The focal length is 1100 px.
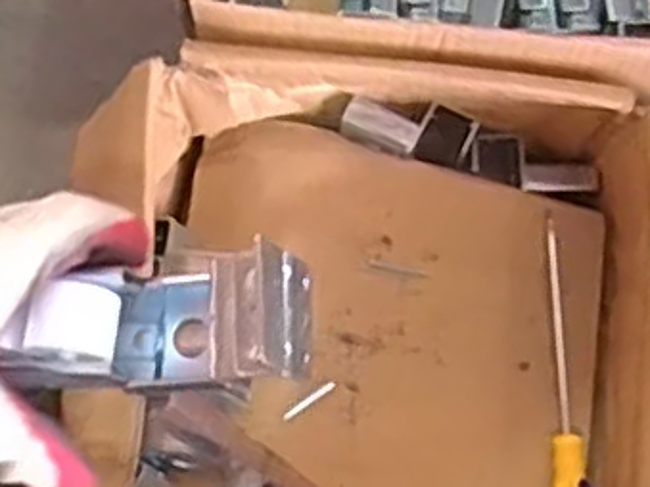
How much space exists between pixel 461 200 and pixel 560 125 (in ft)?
0.249

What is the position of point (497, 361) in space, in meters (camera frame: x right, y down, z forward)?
(0.104, 0.072, 0.666)

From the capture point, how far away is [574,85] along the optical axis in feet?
2.166

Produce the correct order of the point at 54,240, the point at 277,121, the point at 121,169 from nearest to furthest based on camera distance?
the point at 54,240
the point at 121,169
the point at 277,121

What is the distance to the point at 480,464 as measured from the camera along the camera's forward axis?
2.103 feet

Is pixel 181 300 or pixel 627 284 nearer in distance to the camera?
pixel 181 300

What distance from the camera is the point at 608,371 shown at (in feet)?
2.162

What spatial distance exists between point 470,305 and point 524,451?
0.312ft

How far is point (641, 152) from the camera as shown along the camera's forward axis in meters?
0.644

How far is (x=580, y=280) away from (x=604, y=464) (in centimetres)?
11.4

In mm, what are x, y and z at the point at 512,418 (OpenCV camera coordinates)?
(111, 104, 651)

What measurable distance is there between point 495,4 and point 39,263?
1.490 feet

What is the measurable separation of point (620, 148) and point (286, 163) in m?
0.204

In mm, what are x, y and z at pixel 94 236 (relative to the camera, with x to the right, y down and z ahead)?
(-88, -3, 417)

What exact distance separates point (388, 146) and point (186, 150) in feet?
0.430

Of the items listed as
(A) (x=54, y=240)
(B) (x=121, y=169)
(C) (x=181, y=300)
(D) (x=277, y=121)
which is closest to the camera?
(A) (x=54, y=240)

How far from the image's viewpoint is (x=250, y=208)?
0.691m

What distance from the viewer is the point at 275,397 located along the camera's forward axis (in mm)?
644

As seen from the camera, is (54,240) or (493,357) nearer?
(54,240)

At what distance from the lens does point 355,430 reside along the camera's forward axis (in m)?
0.648

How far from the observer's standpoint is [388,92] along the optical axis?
2.233 ft

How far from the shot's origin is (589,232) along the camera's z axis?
69.7 cm
